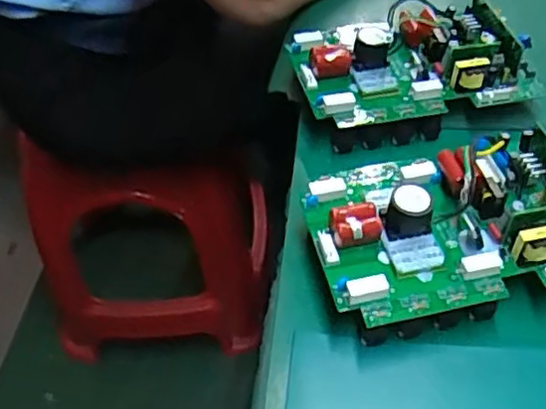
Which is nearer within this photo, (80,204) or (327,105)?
(327,105)

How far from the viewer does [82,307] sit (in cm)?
110.3

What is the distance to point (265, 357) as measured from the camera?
0.373 meters

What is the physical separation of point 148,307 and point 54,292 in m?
0.158

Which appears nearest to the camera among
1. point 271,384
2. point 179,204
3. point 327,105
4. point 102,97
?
point 271,384

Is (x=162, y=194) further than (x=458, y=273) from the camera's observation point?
Yes

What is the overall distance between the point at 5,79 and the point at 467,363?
70.7 centimetres

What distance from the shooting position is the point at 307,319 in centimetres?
38.2

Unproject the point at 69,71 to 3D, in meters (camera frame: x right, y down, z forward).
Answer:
(-0.245, -0.160, 0.808)

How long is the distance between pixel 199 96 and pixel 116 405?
0.621 meters

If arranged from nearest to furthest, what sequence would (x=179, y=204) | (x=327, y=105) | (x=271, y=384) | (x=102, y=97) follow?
(x=271, y=384) → (x=327, y=105) → (x=102, y=97) → (x=179, y=204)

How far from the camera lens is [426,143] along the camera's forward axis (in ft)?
1.612

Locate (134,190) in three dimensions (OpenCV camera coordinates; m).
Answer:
(-0.192, -0.020, 0.929)

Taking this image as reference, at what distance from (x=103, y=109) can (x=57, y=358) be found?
542 millimetres

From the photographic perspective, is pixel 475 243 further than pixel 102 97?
No

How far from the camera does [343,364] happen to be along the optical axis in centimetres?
36.6

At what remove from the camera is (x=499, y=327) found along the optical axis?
37.9 cm

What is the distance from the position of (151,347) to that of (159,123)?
0.475m

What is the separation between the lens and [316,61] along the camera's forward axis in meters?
0.489

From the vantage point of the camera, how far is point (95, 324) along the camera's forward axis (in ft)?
3.688

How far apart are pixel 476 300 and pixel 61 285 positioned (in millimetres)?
855

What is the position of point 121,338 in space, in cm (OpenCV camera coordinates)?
(-25.8, 22.9, 114.3)

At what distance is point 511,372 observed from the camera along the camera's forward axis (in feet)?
1.188
